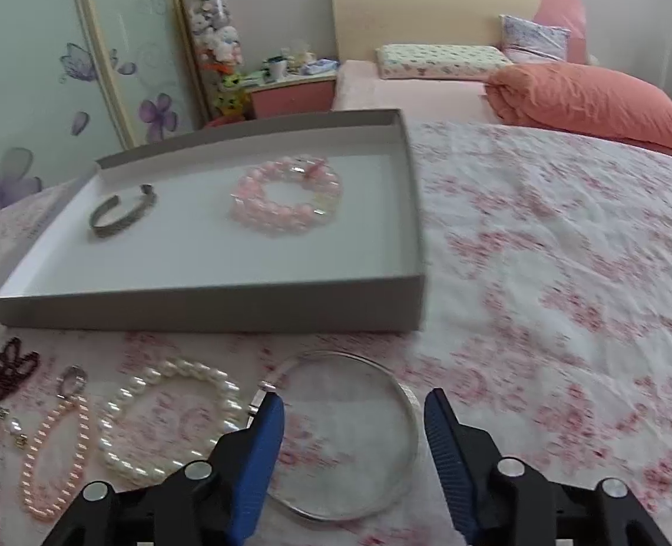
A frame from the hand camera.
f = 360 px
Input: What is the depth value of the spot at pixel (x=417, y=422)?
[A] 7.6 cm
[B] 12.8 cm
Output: B
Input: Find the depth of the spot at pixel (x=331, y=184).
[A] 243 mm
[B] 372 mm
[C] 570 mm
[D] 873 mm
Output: A
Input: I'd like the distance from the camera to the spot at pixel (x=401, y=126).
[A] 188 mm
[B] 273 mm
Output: B
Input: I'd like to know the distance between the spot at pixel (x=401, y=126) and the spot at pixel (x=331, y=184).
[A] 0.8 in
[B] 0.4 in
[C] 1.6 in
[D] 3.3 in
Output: D
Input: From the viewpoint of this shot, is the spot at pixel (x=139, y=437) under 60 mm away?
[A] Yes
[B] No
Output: B
